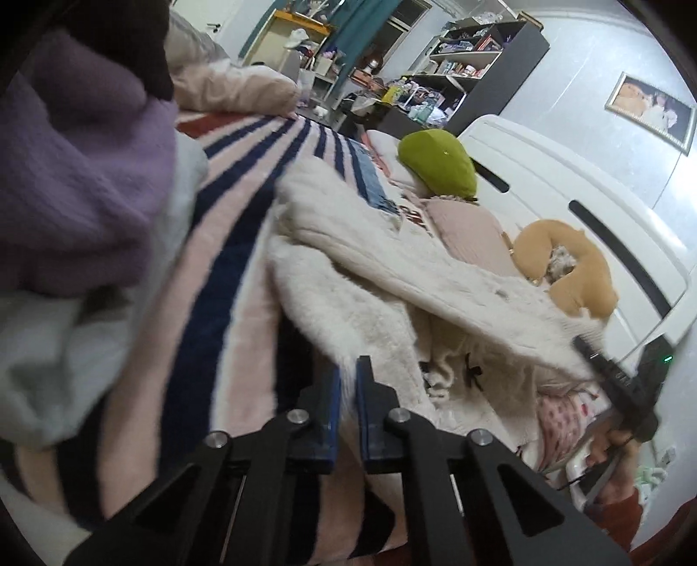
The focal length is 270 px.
Q1. Looking at this photo, what's the depth of the striped blanket at [227, 244]?
A1. Approx. 25.5cm

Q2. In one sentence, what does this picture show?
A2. A black gripper is held over a bed where a cream-coloured garment lies among pillows and other fabrics.

Q3. The green cushion at [436, 163]: less than 37cm from camera? (Y/N)
A3. N

Q4. Need depth of the cream knitted sweater at [349, 301] from the camera.
A4. Approx. 17.0cm

Q5. Camera distance of the spot at pixel [253, 487]?
A5. Approx. 4.8cm

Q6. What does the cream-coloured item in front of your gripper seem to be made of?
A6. It seems to be made of a soft, fuzzy knit fabric.

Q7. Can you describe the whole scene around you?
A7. You are in a bedroom, with your black gripper over a bed that has a striped cover and a white headboard. A cream garment lies across the bed, with several pillows near the headboard and a purple and grey pile of fabric on the left. Behind the bed are cluttered dark shelves, a teal curtain and a framed picture on the wall.

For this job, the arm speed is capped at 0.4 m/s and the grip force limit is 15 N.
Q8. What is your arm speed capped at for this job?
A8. 0.4 m/s

